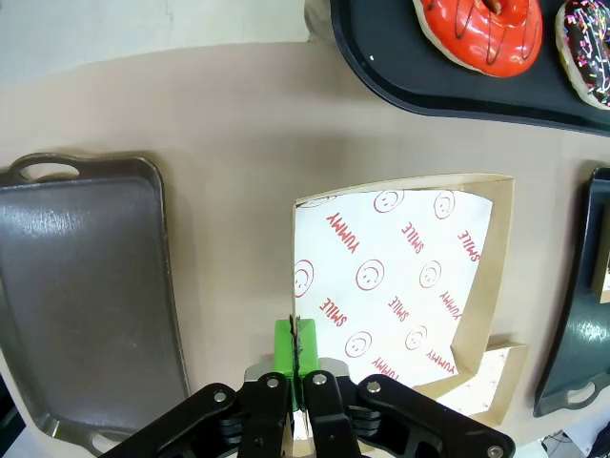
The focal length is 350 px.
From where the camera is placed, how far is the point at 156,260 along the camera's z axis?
1.065 ft

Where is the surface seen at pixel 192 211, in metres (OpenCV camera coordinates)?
(-0.108, -0.022, 0.320)

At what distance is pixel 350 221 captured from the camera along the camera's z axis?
0.15 meters

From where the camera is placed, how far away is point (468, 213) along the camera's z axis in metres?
0.18

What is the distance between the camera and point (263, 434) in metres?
0.08

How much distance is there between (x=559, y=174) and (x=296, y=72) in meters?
0.33

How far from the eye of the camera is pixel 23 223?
1.004 ft

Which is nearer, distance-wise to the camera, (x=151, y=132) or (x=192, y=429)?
(x=192, y=429)

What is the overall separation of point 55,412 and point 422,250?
54.2cm

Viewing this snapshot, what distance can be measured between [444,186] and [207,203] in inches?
8.74

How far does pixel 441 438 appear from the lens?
0.238 ft

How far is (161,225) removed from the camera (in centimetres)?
31.3

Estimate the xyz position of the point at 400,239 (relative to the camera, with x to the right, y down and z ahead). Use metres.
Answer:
(0.048, 0.003, 0.167)

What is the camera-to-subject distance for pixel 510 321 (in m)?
0.38

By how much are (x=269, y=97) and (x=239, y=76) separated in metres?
0.04

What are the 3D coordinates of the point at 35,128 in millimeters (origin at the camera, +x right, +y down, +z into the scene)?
(-297, -116, 286)

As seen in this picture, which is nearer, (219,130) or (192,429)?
(192,429)

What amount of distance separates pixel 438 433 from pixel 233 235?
279 millimetres

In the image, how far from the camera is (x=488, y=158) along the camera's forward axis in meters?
0.33

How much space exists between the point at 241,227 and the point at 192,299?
9.3cm
